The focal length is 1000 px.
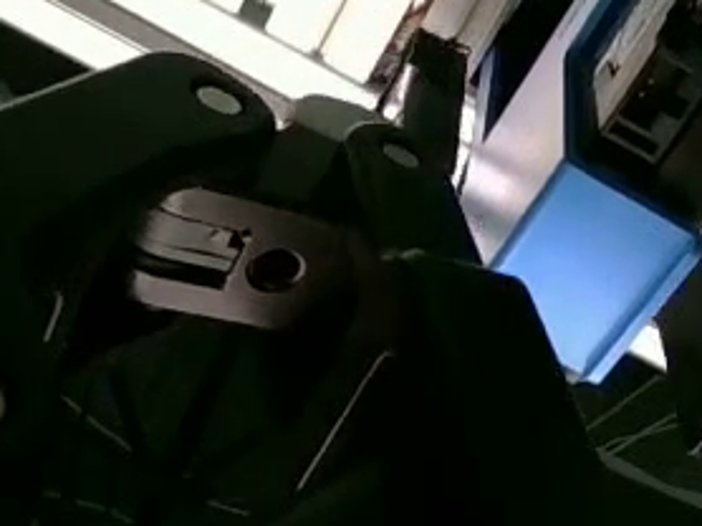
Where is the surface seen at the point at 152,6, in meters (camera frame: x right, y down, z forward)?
(-0.054, -0.071, 0.287)

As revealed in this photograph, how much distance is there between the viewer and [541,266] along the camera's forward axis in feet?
0.412

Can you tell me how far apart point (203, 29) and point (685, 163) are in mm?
195

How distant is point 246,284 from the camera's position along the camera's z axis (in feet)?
0.338

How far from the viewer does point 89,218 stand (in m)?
0.087

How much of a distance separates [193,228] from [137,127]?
1.1 centimetres

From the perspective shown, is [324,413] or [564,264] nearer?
[324,413]

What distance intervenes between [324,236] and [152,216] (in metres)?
0.017

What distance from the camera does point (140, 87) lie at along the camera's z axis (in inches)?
4.08

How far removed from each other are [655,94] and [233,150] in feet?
0.170

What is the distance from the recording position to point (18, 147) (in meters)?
0.090

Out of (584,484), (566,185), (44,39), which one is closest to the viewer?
(584,484)

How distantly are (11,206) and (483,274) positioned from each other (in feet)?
0.135

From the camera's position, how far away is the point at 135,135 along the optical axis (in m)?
0.096

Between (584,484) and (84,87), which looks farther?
(84,87)

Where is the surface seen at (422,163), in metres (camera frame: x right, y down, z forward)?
(0.008, -0.012, 0.116)

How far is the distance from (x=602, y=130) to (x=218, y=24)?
18.5 centimetres

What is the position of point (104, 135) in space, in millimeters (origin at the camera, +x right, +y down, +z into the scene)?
(-22, -12, 95)

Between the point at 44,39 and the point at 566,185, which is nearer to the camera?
the point at 566,185

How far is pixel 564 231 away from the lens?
0.123m

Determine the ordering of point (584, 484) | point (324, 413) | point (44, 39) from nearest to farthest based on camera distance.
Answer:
point (584, 484) → point (324, 413) → point (44, 39)

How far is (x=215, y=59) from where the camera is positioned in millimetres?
294

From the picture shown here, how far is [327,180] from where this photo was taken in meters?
0.110
